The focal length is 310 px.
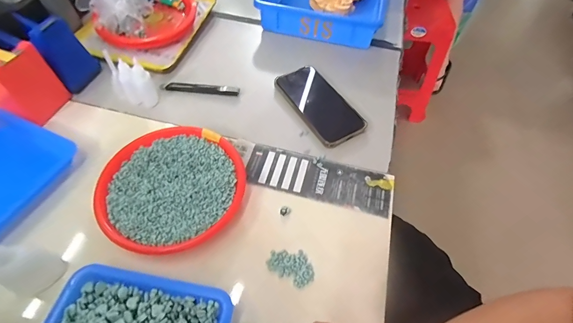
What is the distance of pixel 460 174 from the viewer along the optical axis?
5.992ft

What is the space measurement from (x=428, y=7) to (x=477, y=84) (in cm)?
62.9

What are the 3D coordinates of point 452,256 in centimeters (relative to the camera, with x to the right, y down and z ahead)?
(94.0, 53.5, 174.1)

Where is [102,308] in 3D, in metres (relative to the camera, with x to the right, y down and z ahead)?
(-0.186, 0.148, 0.312)

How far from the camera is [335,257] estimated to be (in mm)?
369

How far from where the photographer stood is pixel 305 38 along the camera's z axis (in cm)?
61.1

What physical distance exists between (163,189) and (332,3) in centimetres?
50.9

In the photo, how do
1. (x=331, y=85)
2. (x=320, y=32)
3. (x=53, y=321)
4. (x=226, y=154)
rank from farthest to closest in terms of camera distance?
1. (x=320, y=32)
2. (x=331, y=85)
3. (x=226, y=154)
4. (x=53, y=321)

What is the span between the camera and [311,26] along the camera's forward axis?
0.589 meters

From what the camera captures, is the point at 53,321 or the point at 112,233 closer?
the point at 53,321

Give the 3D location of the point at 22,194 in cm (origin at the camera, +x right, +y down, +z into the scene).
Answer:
(-42.5, 5.4, 49.6)

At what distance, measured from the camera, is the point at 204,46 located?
1.965 ft

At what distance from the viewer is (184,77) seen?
0.539m

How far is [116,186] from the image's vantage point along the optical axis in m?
0.391

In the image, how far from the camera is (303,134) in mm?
475

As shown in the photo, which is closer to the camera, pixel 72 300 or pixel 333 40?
pixel 72 300

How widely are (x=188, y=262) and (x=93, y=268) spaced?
95 mm

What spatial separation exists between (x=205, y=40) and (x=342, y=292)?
51.7 centimetres

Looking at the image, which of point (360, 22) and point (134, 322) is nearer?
point (134, 322)

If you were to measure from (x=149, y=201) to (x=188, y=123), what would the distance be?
0.151 m

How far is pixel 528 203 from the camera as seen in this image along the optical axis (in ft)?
5.450

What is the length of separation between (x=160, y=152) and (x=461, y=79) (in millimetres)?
1865

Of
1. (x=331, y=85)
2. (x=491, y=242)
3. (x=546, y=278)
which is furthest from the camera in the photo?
(x=491, y=242)
